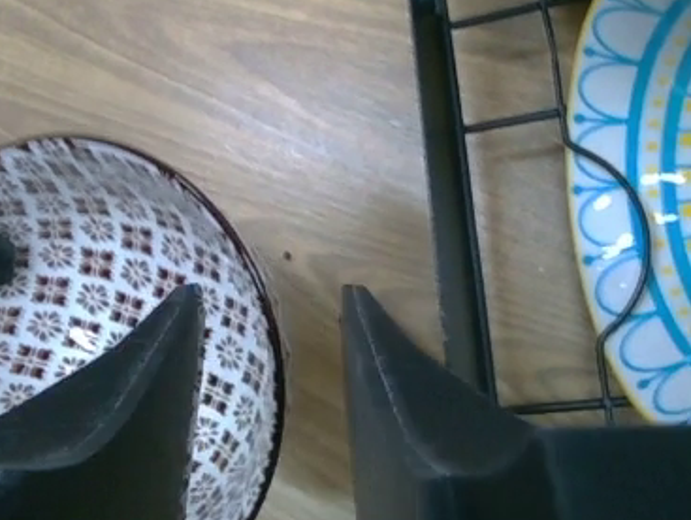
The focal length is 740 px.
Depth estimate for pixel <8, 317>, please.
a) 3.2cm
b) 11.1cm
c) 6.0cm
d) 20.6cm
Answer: d
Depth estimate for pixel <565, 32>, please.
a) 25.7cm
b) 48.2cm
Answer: a
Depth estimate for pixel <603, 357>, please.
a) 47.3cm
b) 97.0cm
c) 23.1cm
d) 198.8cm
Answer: c
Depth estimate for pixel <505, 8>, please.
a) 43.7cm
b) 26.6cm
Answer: b
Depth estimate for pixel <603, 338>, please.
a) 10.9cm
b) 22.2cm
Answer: b
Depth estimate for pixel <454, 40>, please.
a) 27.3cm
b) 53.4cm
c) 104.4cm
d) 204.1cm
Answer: a
